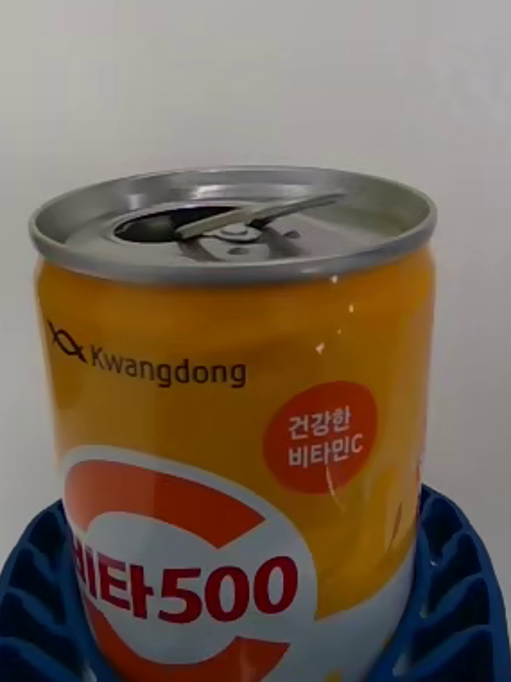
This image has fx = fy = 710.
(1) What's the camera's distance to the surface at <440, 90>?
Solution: approx. 18.1 cm
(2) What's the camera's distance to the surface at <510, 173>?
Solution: approx. 18.2 cm
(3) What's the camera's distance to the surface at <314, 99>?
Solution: approx. 18.7 cm
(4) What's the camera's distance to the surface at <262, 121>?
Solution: approx. 19.1 cm
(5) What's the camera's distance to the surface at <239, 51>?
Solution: approx. 18.8 cm
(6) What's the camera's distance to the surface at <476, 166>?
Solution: approx. 18.3 cm
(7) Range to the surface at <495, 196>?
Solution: approx. 18.4 cm
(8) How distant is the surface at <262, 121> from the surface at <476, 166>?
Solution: approx. 5.9 cm
